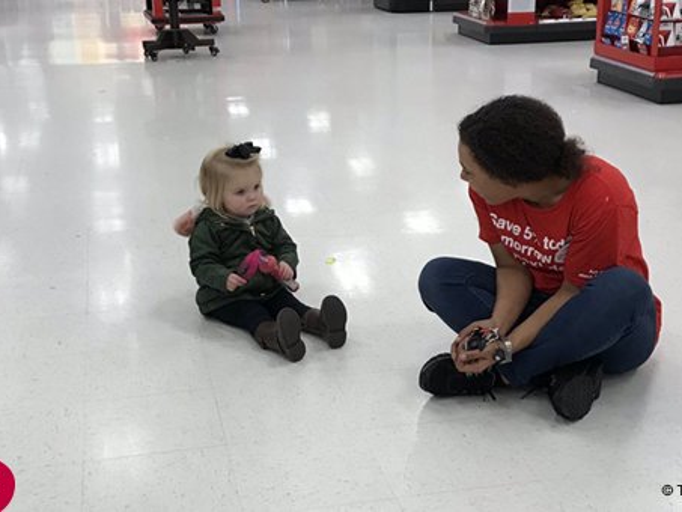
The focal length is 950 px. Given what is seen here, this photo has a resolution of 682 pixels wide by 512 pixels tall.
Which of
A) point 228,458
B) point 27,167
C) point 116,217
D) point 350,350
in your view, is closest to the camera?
point 228,458

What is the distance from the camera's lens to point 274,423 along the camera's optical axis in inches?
98.6

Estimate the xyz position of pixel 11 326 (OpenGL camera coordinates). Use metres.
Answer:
(-1.09, -0.23, -3.14)

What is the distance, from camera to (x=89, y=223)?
417cm

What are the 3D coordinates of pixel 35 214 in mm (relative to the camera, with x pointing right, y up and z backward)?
(-1399, 190, -4333)

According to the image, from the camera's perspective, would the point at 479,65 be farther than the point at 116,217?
Yes

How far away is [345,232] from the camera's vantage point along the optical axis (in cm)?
401

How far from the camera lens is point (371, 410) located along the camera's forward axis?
257 cm

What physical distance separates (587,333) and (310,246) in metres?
1.70

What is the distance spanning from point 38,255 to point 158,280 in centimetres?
62

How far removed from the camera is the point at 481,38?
382 inches

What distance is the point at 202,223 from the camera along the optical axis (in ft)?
10.0

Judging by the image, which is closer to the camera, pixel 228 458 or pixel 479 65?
pixel 228 458

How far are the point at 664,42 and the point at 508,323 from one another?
15.6 feet

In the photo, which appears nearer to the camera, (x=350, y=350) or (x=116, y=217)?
(x=350, y=350)

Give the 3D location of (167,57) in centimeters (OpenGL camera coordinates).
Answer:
(-169, 194, -925)

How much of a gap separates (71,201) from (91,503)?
2602mm

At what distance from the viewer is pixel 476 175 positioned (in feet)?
7.55

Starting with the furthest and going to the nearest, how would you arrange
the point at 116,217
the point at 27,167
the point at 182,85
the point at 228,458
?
1. the point at 182,85
2. the point at 27,167
3. the point at 116,217
4. the point at 228,458

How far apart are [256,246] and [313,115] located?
3.43m

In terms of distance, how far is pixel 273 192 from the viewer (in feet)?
15.2

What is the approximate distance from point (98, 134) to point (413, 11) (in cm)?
736

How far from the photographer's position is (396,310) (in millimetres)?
3213
